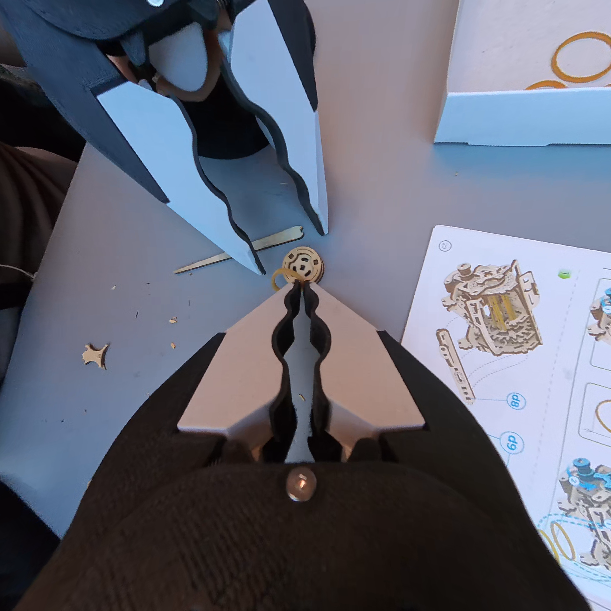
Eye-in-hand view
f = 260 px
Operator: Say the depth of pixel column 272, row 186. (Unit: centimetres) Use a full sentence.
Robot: The camera sees pixel column 272, row 186 at a depth of 18.3 cm.
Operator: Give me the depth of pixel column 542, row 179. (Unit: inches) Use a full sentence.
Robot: The camera is separated from pixel column 542, row 179 by 5.4 in.
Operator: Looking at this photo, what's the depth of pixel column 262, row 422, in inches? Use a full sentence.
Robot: From the lens, pixel column 262, row 422 is about 2.7 in away.
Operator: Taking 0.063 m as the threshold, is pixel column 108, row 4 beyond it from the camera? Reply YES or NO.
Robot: YES.
